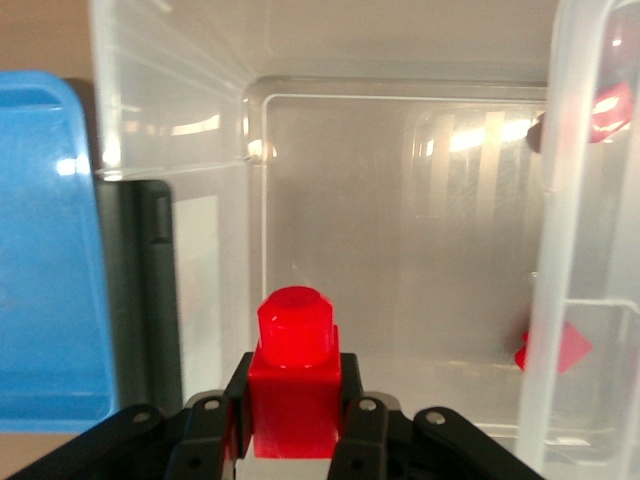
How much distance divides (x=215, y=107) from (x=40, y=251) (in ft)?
0.772

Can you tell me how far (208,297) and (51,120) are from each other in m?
0.225

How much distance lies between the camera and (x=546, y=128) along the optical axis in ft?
0.988

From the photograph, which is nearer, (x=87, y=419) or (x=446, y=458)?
(x=446, y=458)

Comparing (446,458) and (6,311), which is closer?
(446,458)

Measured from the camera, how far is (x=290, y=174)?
0.336 meters

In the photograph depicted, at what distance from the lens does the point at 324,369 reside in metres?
0.126

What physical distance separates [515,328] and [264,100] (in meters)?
0.300

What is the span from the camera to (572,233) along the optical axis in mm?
322

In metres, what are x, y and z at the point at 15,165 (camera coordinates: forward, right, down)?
(0.348, -0.279, -0.071)

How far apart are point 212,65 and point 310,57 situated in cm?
6.8

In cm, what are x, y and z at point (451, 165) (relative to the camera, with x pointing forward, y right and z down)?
(32.5, 10.8, -6.6)

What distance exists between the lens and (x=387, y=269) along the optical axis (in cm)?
34.7

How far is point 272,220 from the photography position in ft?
1.134

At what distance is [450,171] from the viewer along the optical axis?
0.326m

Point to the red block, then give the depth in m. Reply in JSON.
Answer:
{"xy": [293, 374], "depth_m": 0.125}

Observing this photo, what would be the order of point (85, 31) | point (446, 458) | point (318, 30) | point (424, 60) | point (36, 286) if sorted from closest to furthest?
point (446, 458) < point (318, 30) < point (424, 60) < point (85, 31) < point (36, 286)

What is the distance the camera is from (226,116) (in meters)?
0.294
